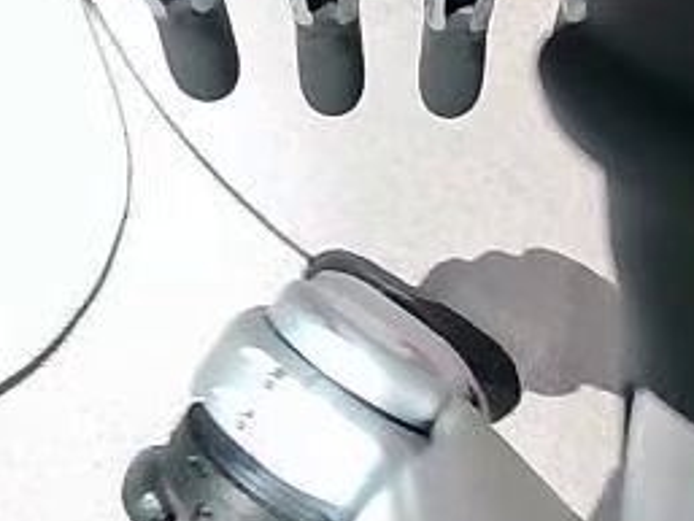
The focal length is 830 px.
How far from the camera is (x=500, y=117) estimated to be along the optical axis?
67.4 centimetres

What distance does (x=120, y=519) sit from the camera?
2.212ft

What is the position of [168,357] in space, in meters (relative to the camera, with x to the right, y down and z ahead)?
(-0.143, 0.078, 0.663)

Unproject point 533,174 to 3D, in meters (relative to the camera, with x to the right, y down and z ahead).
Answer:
(0.151, -0.069, 0.677)

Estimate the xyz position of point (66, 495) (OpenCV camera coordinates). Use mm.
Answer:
(-230, 193, 676)

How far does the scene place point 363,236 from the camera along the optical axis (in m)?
0.679

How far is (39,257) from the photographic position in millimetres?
661

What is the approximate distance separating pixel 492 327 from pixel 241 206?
0.747 feet

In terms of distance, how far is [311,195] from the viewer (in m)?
0.676

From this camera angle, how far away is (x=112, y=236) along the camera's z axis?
0.657 meters

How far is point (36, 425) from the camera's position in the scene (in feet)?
2.208

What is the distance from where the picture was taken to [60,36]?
2.119 feet

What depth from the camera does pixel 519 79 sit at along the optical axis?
0.671m

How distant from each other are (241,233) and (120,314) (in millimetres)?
117
